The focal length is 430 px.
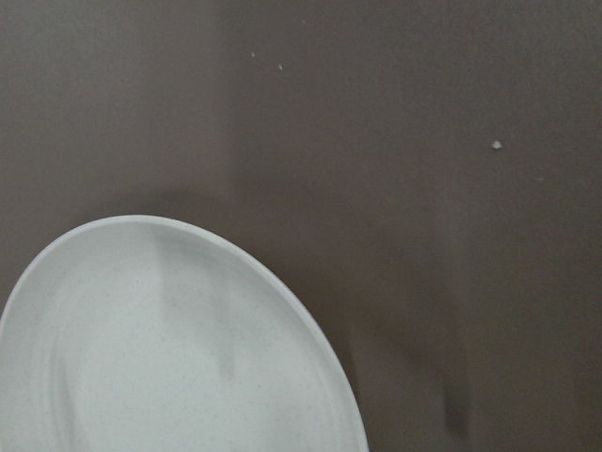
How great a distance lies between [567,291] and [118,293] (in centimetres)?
19.6

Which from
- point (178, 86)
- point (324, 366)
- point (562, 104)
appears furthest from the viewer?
point (178, 86)

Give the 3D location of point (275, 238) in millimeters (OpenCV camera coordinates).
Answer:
(-12, 6, 191)

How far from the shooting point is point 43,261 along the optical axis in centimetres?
21.2

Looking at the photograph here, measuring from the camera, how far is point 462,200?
161 mm

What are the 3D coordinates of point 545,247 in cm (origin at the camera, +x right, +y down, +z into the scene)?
(8.5, 0.8, 15.3)

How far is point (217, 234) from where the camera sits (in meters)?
0.201

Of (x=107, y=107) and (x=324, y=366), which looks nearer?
(x=324, y=366)

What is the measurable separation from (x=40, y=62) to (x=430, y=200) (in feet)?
0.718

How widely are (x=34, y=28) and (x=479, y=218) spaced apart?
249 mm

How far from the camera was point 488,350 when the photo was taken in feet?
0.529

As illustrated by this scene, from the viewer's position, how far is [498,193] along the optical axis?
157mm

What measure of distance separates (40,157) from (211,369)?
151mm

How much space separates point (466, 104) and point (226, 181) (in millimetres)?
105

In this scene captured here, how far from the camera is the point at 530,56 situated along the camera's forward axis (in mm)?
151

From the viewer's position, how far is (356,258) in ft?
0.583

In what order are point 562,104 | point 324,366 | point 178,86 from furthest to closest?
point 178,86
point 324,366
point 562,104

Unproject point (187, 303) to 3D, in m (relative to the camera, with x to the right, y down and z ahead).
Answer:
(-0.054, 0.037, 0.204)

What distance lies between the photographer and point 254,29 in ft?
0.617

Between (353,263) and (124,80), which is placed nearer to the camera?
(353,263)

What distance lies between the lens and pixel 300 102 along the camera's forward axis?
182 mm

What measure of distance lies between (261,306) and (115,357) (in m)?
0.095
